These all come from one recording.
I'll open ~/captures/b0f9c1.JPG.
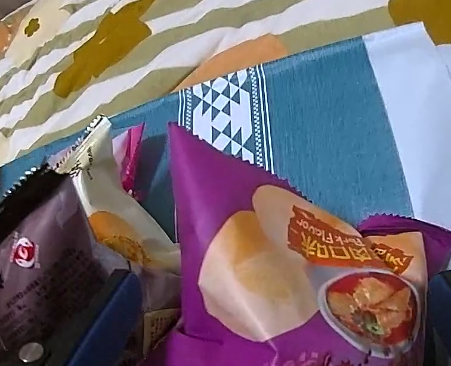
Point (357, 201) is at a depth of 7.8 inches.
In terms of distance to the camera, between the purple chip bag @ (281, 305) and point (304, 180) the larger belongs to point (304, 180).
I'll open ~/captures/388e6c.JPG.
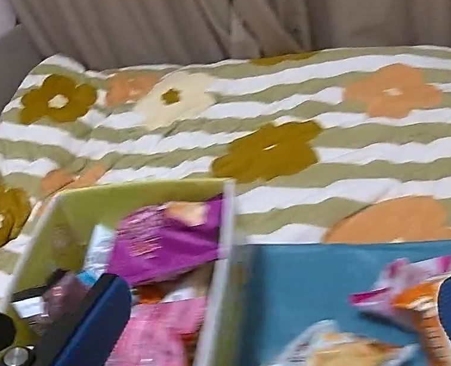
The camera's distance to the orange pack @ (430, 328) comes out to 11.7 inches.
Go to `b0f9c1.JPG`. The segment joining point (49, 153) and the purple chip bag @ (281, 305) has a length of 13.4 inches.
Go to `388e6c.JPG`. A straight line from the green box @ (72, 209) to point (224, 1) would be 45.5 inches long.
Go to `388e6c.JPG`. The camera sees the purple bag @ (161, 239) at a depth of 14.5 inches.
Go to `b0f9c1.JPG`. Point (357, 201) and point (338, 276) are 4.2 inches apart.
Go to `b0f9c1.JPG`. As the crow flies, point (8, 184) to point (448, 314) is 17.2 inches.
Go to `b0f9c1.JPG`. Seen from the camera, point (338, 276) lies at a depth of 4.0 inches.
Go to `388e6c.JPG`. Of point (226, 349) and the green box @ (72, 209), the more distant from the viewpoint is the green box @ (72, 209).
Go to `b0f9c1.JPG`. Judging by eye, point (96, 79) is 28.7 inches from the camera.
